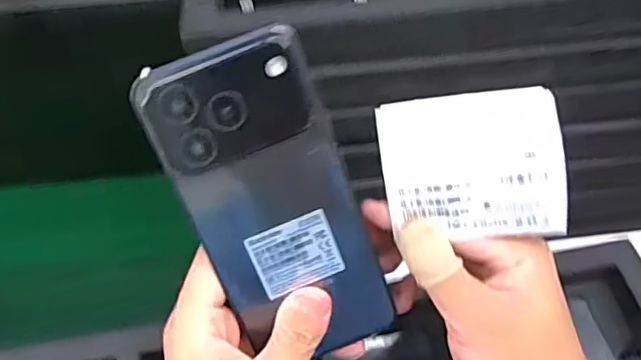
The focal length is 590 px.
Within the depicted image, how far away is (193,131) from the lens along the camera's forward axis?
251 mm

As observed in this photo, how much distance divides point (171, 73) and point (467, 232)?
0.524 ft

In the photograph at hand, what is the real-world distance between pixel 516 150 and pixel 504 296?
0.07 m

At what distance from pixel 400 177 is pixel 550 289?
0.317 ft

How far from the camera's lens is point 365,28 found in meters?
0.32

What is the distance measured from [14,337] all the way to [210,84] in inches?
22.50

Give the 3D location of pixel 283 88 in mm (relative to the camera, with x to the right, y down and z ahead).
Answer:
(-16, -40, 258)

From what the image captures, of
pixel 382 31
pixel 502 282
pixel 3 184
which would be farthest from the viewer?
pixel 3 184

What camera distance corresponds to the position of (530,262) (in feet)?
0.96

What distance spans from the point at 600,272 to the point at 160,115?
1.123 feet

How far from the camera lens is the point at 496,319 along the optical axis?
0.915ft

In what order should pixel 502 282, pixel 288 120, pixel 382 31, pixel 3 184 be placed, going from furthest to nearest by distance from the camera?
pixel 3 184, pixel 382 31, pixel 502 282, pixel 288 120

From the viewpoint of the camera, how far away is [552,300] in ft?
0.97

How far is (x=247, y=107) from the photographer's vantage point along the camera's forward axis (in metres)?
0.26

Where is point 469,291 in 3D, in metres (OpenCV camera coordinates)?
(0.072, 0.054, 0.284)

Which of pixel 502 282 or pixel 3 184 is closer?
pixel 502 282

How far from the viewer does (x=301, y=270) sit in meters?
0.29

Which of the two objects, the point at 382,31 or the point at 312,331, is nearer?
the point at 312,331

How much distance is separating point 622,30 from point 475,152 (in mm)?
134

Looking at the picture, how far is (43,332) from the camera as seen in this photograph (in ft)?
2.33

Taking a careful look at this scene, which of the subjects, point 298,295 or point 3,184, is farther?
point 3,184

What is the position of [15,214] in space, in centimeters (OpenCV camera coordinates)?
(-36.8, 4.2, 70.7)

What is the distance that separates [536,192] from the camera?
0.28 meters
